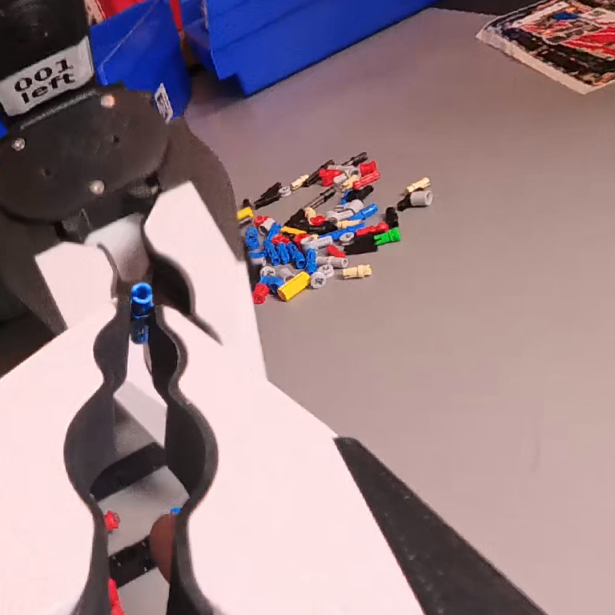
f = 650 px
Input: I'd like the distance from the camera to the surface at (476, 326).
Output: about 27.2 centimeters
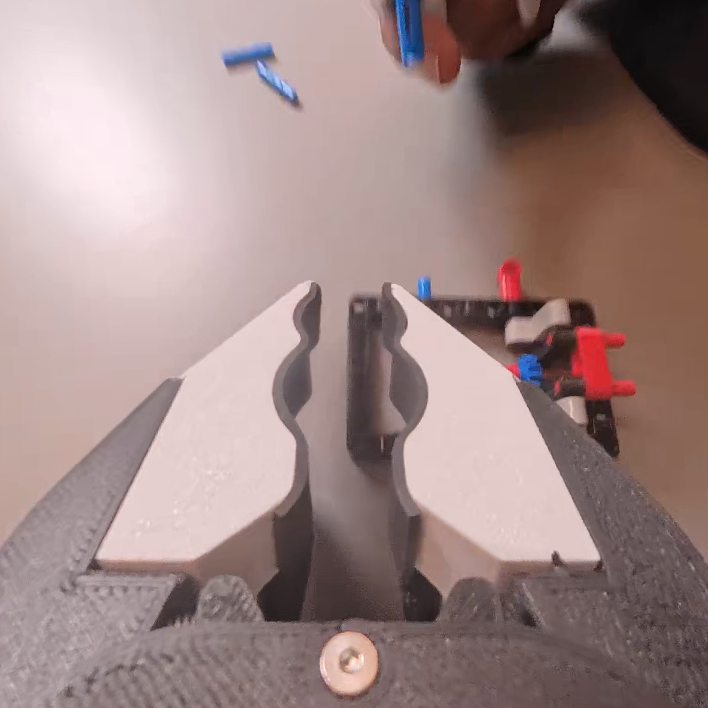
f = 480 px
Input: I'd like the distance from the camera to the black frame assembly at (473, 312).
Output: about 17.5 centimeters
